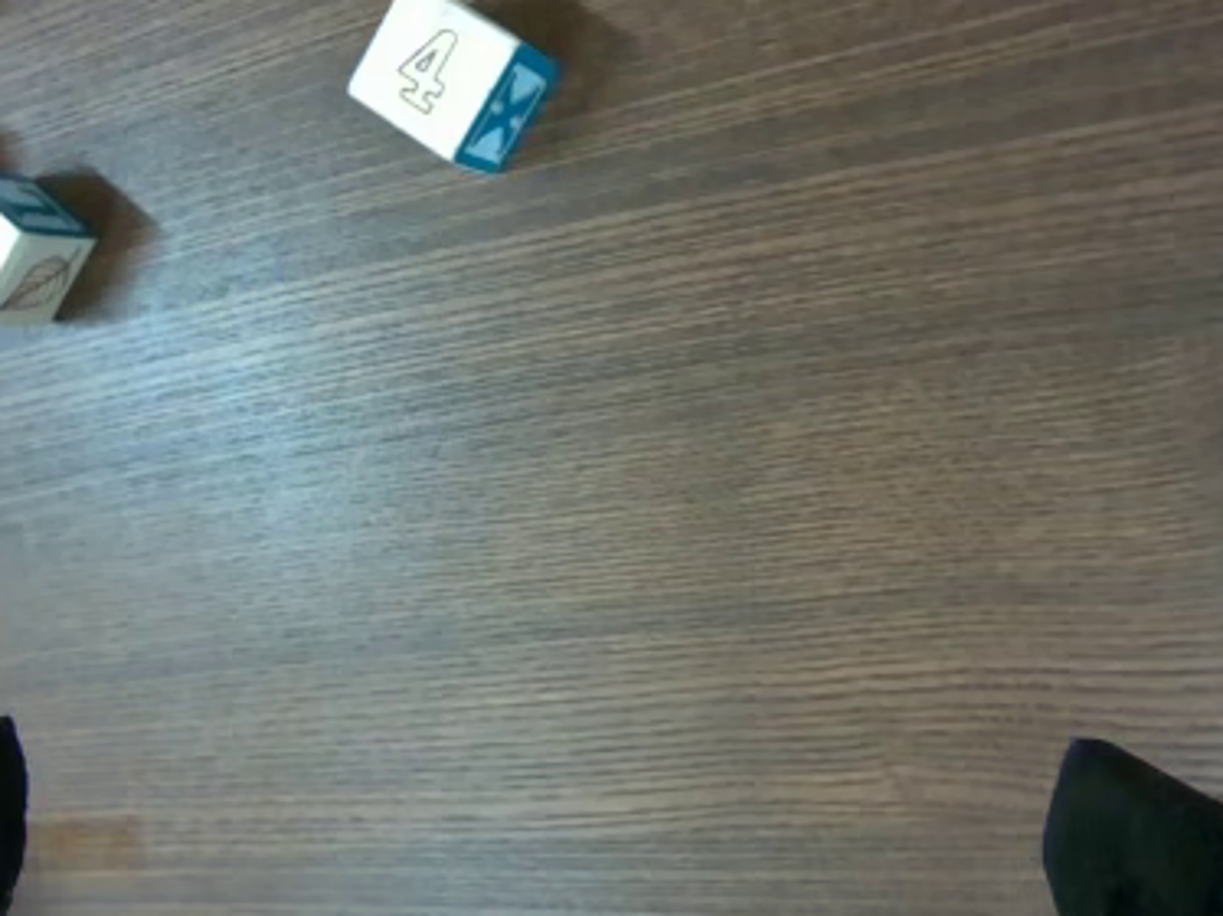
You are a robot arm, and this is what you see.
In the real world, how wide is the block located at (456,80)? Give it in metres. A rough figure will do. roughly 0.04 metres
